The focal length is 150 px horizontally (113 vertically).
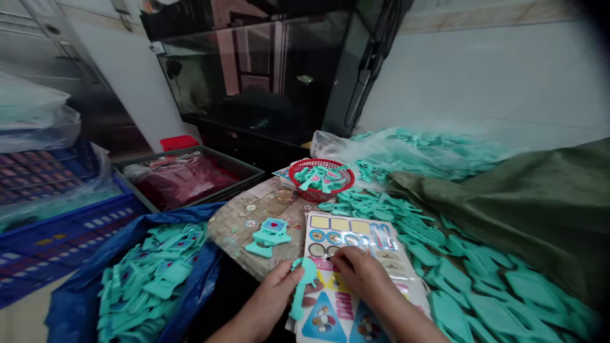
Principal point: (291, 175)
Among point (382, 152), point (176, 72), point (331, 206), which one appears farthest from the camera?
point (176, 72)

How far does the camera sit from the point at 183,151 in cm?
125.8

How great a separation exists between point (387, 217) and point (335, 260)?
0.712 ft

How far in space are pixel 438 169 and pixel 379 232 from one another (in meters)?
0.53

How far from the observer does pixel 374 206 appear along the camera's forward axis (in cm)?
43.8

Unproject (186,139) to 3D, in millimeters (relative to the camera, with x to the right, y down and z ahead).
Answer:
(-981, -451, 1396)

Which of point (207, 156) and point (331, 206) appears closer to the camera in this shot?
point (331, 206)

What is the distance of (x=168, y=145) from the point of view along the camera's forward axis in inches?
55.52

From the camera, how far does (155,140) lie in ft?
4.69

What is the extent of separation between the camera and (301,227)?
392 millimetres

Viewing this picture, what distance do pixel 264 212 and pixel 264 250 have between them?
5.16 inches

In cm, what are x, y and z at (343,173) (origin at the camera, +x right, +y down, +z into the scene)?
(16.6, -0.9, 47.0)

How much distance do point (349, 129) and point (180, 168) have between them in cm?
114.9

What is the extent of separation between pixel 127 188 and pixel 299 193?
0.95 meters

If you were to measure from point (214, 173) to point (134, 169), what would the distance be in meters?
0.49

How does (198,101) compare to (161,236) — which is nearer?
(161,236)

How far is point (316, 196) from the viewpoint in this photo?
442 millimetres

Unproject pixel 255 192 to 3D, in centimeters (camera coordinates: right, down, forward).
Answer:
(-12.3, 7.6, 51.2)

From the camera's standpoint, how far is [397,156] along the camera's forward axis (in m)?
0.68

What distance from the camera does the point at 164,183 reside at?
34.39 inches

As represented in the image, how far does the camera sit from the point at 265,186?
0.54 metres

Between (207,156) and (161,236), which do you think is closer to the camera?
(161,236)

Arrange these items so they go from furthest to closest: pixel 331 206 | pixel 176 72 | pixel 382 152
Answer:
pixel 176 72
pixel 382 152
pixel 331 206
